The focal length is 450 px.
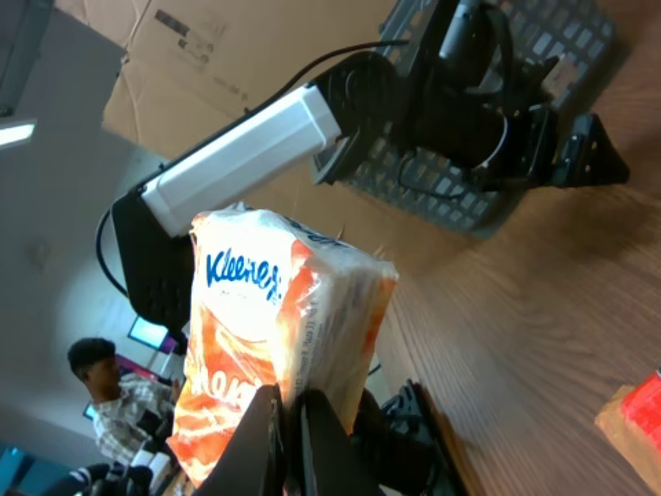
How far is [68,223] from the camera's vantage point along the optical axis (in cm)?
324.0

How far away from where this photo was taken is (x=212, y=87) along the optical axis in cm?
87.5

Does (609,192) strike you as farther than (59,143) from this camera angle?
No

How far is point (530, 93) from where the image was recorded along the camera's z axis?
1.415 feet

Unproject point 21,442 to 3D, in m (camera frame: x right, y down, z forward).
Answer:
(-2.652, 1.675, 3.620)

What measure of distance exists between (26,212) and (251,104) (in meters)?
3.10

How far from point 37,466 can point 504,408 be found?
4.29 metres

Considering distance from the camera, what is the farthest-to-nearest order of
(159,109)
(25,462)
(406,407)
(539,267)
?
1. (25,462)
2. (159,109)
3. (406,407)
4. (539,267)

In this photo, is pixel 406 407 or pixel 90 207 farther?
pixel 90 207

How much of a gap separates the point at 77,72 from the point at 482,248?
3241 millimetres

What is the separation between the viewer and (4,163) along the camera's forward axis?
3.04 m

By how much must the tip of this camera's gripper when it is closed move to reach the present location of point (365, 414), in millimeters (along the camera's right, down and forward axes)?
(45, 150, 405)

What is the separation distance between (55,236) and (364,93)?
11.731 feet

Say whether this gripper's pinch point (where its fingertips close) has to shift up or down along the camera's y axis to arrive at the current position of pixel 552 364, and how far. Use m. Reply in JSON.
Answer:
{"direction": "down", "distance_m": 0.086}

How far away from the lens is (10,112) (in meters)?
2.83

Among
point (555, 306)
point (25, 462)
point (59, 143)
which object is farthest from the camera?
point (25, 462)

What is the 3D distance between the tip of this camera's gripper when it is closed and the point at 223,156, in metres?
0.32

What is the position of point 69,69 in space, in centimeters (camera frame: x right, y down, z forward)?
(-180.2, -123.3, 293.2)

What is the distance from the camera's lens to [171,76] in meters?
0.86

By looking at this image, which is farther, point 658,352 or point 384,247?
point 384,247

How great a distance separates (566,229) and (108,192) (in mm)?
3305

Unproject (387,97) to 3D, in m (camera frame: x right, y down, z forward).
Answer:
(0.047, -0.125, 0.374)

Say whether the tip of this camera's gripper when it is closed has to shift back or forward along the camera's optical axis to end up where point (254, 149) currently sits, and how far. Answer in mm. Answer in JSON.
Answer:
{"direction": "forward", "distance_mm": 288}

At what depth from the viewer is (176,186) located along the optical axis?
383 mm

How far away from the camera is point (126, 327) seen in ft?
11.47

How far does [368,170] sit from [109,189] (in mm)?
3113

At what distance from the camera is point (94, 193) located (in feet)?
10.53
